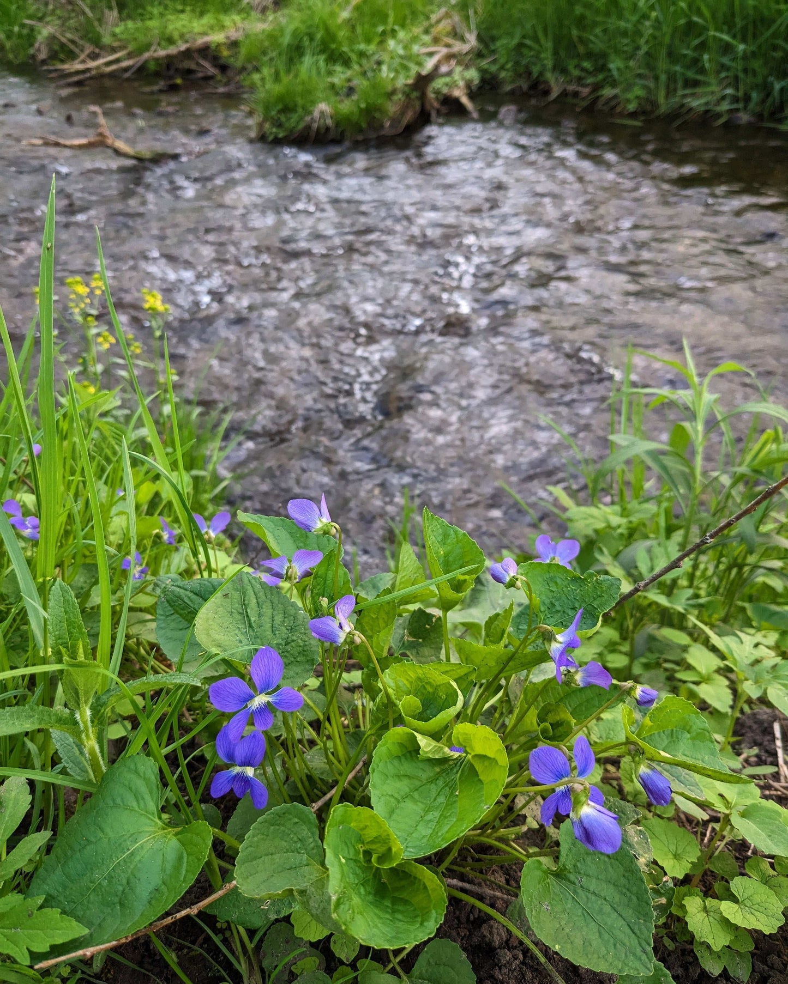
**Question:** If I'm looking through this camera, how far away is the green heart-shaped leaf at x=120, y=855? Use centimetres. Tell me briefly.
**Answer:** Close to 28cm.

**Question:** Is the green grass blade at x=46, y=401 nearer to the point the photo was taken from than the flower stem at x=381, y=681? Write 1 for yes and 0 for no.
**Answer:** 0

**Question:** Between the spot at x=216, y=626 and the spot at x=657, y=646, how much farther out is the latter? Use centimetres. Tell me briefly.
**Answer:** Just about 16cm.

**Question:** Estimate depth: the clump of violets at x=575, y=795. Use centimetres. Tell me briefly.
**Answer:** It's roughly 29cm from the lens.

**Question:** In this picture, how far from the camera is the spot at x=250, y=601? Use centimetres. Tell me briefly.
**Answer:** It's roughly 32cm from the lens.

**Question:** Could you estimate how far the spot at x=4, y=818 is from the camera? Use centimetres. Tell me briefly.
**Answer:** Roughly 31cm.

